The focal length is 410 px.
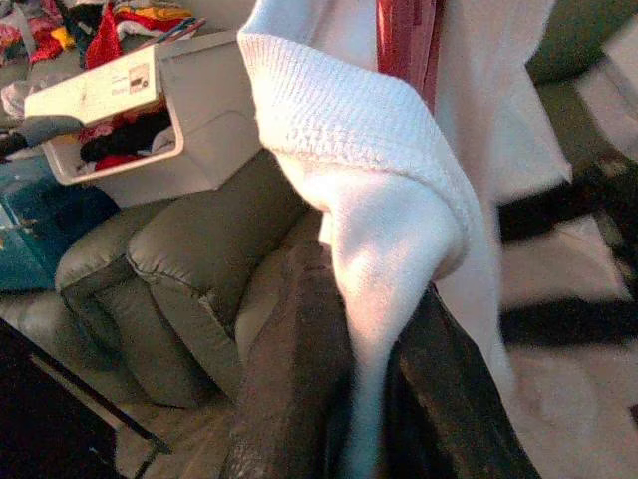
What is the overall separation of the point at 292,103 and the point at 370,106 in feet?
0.05

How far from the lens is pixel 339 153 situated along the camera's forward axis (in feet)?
0.22

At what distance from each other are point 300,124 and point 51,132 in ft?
1.49

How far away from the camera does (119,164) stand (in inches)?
31.14

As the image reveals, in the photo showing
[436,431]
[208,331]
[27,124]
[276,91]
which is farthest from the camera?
[208,331]

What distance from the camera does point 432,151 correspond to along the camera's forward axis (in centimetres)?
6.8

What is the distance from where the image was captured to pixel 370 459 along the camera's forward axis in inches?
2.44

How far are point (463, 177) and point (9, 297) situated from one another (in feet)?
3.53

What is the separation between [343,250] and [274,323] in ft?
0.05

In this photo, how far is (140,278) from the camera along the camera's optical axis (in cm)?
71.2

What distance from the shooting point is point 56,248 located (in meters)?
0.79

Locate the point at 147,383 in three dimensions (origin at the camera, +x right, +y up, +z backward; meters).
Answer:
(-0.384, -0.318, -0.879)

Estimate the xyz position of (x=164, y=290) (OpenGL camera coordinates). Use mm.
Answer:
(-267, -88, -684)

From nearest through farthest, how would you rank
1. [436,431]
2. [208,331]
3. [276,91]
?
[436,431] < [276,91] < [208,331]

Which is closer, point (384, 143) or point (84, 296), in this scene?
point (384, 143)

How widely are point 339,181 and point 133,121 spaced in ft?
2.77

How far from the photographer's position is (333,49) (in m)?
0.09

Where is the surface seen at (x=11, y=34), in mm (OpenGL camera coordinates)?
(-892, 589, -1150)

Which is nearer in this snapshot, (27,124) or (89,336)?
(27,124)

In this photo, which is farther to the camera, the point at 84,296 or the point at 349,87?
the point at 84,296

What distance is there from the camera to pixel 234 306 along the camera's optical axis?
2.265 feet

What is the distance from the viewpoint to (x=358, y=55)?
92 mm

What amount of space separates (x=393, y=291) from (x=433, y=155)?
2.5cm
